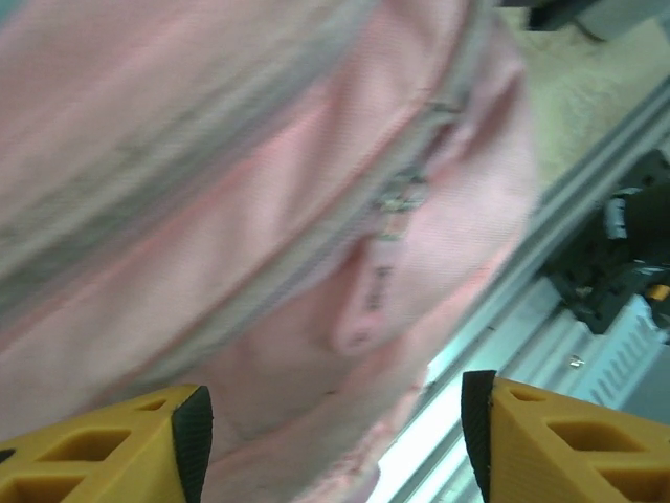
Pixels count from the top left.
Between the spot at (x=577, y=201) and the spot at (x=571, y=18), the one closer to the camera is the spot at (x=571, y=18).
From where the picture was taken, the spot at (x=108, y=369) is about 0.09 meters away.
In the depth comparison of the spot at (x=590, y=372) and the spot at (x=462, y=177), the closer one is the spot at (x=462, y=177).
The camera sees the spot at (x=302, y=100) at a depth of 0.08 meters.
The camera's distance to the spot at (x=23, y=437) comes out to 0.07 meters.
